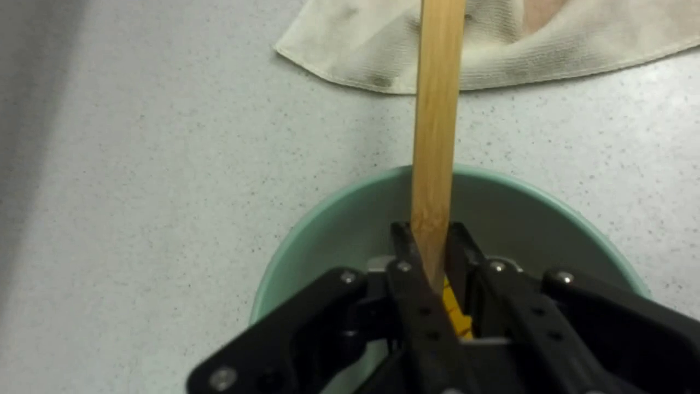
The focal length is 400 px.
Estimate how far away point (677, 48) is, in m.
0.223
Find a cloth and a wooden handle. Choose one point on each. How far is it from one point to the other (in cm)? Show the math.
Cloth: pixel (536, 40), depth ≈ 22.9 cm
Wooden handle: pixel (429, 192), depth ≈ 15.9 cm
Gap across the image ≈ 11.6 cm
Depth gap = 22.9 − 15.9 = 7.0 cm
Distance = √(gap across the image² + depth gap²) = √(11.6² + 7.0²) = 13.5 cm
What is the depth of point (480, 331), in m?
0.126
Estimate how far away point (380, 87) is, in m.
0.275
